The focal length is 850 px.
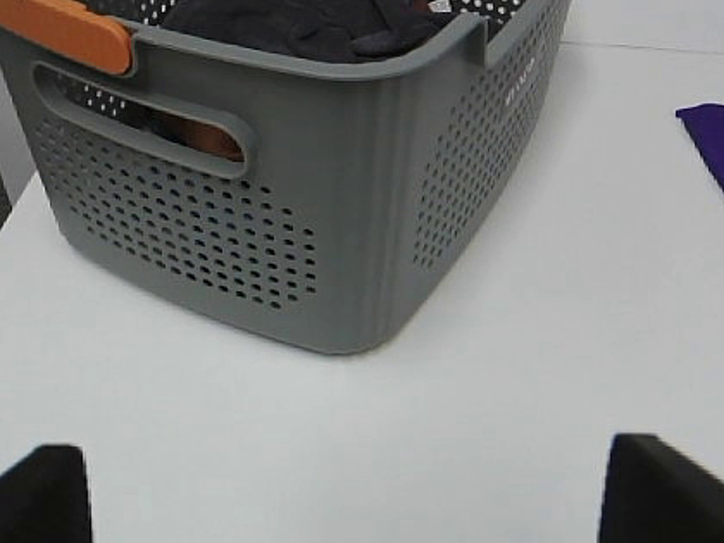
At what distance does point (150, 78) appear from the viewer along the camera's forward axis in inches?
14.07

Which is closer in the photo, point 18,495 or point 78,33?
point 18,495

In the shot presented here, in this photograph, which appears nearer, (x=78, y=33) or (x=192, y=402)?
(x=78, y=33)

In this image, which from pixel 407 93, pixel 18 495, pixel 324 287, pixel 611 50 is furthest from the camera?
pixel 611 50

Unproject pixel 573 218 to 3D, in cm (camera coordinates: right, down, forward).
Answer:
(14.0, -3.5, 56.8)

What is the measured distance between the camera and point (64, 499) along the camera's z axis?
10.7cm

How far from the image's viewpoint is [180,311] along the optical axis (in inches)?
19.50

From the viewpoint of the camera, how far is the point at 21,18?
364 millimetres

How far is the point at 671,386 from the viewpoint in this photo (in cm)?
47.2

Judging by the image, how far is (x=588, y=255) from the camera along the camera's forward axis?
0.543m

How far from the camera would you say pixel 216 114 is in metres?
0.356

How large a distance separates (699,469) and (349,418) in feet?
1.153

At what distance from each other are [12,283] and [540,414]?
31.7 centimetres

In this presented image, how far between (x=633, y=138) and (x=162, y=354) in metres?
0.378

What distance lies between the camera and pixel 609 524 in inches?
4.71

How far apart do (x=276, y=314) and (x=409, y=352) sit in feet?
0.272

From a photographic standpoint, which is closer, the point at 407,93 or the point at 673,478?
the point at 673,478

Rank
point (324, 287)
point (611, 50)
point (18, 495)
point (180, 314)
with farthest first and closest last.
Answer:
point (611, 50), point (180, 314), point (324, 287), point (18, 495)

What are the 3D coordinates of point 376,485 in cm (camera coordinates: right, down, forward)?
(0.7, 10.6, 42.1)

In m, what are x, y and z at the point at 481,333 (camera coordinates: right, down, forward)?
(0.069, 0.036, 0.493)

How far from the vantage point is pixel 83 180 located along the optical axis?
0.445 meters

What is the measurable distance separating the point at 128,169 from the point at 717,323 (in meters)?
0.345

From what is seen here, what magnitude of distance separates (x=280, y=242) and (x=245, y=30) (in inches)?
8.22
